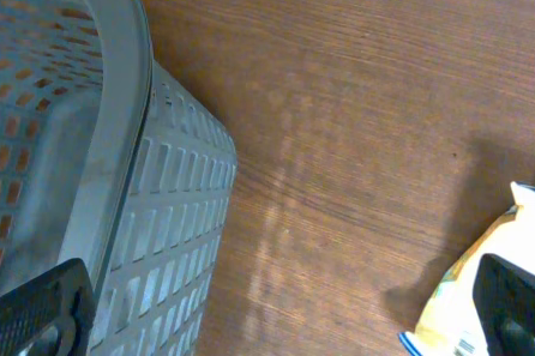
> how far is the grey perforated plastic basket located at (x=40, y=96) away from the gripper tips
42.7 cm.
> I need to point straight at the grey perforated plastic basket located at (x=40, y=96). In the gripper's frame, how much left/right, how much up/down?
Left by 26.7 cm and down by 6.9 cm.
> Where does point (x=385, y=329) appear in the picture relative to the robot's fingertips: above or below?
Below.
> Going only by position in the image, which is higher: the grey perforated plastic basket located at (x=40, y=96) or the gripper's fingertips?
The grey perforated plastic basket located at (x=40, y=96).
